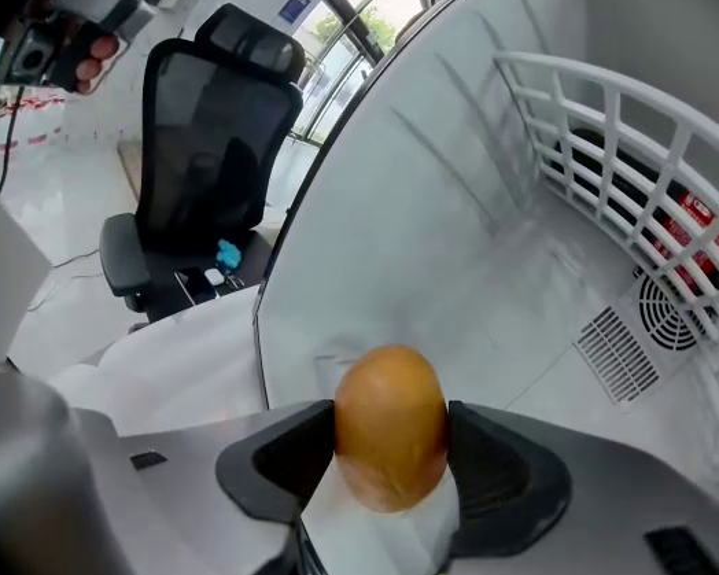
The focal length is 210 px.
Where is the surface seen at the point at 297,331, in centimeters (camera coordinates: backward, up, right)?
(-17.5, -3.7, -5.4)

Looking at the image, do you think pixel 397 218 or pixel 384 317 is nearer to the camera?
pixel 397 218

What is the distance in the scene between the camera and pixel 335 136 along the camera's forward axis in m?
0.104

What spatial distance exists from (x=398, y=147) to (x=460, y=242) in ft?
0.373

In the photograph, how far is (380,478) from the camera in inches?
2.54

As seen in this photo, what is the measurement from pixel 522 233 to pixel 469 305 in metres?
0.101

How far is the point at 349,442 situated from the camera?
0.075 metres

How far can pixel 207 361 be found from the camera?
0.547 feet

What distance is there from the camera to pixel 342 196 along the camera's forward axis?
0.120 m

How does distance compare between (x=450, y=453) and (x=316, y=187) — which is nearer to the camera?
(x=450, y=453)

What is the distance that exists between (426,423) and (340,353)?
0.119m

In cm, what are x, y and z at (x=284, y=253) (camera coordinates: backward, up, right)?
(-14.5, 2.4, -5.3)

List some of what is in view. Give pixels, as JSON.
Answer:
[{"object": "round vent", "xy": [666, 310]}]

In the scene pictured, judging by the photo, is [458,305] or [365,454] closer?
[365,454]

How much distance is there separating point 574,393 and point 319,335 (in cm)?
24.5

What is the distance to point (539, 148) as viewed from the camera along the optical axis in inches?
4.59

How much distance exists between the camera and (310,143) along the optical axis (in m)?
4.007

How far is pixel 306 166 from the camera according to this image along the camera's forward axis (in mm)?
3565
